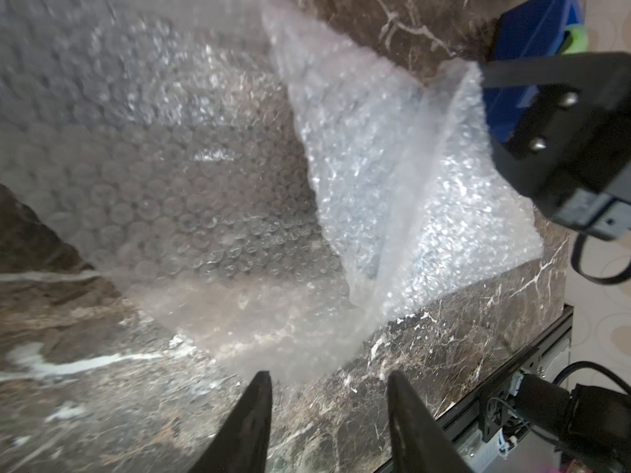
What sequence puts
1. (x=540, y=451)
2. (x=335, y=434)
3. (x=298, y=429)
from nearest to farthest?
(x=298, y=429)
(x=335, y=434)
(x=540, y=451)

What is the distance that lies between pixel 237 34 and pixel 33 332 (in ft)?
0.570

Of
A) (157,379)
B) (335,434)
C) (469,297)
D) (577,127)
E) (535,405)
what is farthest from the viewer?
(535,405)

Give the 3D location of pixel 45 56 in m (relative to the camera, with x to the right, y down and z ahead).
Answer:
(-0.114, -0.072, 0.118)

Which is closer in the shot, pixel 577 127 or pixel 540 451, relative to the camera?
pixel 577 127

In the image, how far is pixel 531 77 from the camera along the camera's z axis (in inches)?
4.89

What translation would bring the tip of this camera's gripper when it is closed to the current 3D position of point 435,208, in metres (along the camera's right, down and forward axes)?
(0.062, -0.065, 0.049)

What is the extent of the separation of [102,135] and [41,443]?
137mm

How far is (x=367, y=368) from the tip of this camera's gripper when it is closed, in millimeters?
161

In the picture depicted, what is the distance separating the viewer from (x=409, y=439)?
70mm

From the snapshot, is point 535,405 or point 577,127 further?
point 535,405

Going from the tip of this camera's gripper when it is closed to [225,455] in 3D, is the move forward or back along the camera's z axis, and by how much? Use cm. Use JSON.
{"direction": "back", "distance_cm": 3.2}

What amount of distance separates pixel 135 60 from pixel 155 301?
11.4 centimetres

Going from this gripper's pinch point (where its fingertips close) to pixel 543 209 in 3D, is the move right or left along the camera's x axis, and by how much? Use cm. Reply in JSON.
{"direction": "right", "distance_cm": 11.3}

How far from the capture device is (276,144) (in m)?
0.173

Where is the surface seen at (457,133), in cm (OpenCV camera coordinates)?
(7.6, -5.2, 13.8)

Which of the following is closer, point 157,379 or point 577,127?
point 577,127

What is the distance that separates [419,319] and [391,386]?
0.666 feet

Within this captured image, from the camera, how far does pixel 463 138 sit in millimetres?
139

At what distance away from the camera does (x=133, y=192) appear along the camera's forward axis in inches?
5.41

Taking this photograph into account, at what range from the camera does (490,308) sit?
35.4 centimetres

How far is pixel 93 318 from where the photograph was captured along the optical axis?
135 millimetres

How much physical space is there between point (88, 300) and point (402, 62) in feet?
0.889

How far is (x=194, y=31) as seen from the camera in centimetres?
14.6

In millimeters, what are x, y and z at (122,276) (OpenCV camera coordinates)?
(-97, 19, 138)

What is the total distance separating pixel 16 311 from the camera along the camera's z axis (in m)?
0.122

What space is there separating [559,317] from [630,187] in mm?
591
